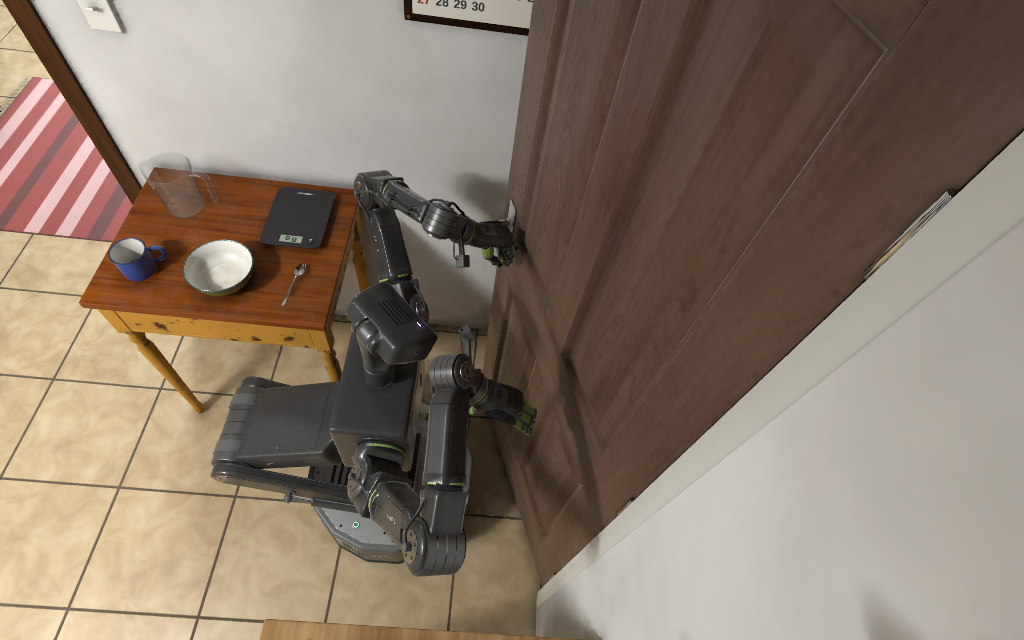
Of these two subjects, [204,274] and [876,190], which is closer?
[876,190]

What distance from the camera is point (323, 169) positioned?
1.716 m

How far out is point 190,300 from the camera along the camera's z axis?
1.493 m

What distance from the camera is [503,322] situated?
1.718 meters

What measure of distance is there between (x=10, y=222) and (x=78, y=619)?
172.9 centimetres

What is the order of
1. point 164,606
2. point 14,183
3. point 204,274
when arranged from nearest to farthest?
point 204,274
point 164,606
point 14,183

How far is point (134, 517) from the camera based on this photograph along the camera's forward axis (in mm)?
1898

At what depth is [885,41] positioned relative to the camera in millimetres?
407

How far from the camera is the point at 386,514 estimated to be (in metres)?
1.082

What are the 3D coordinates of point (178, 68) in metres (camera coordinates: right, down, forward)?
(-0.845, -0.637, 1.452)

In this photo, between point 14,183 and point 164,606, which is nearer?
point 164,606

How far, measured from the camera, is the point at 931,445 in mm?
359

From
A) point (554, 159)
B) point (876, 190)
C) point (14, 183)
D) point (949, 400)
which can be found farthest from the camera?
point (14, 183)

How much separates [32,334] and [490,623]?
79.96 inches

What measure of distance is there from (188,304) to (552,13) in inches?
45.40

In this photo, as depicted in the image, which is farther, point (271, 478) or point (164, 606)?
point (164, 606)

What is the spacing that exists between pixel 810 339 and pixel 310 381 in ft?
6.636

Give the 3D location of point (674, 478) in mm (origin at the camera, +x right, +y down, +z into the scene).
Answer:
(222, 217, 784)

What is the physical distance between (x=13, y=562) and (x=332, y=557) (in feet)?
3.185

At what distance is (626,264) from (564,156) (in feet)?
0.885

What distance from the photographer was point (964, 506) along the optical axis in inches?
13.05

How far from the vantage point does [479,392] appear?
1.043 metres

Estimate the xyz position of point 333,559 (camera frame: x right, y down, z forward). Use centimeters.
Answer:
(-59.0, 79.1, 189.5)
